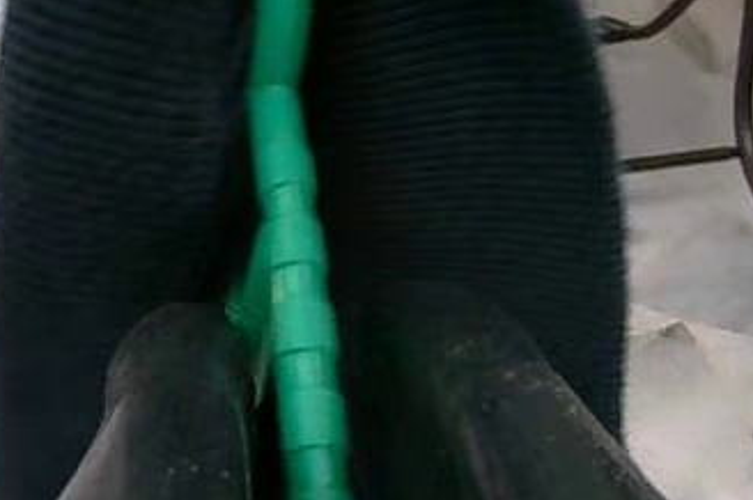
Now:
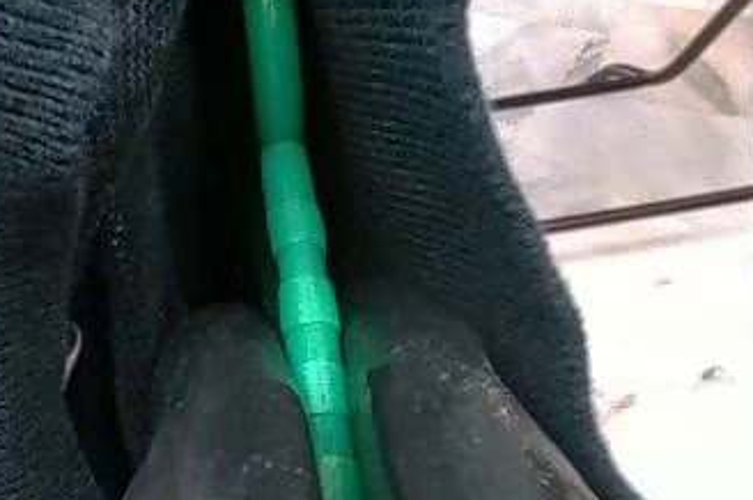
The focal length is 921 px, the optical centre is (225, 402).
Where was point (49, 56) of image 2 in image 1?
moved
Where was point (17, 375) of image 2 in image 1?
moved
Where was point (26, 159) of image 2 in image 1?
moved
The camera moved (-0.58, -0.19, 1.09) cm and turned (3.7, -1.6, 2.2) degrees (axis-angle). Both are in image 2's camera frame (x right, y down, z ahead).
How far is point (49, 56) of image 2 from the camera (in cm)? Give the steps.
In image 1: it moved, so can't triangulate
Estimated depth ≈ 6.5 cm
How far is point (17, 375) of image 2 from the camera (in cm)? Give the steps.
In image 1: it moved, so can't triangulate
Estimated depth ≈ 8.2 cm
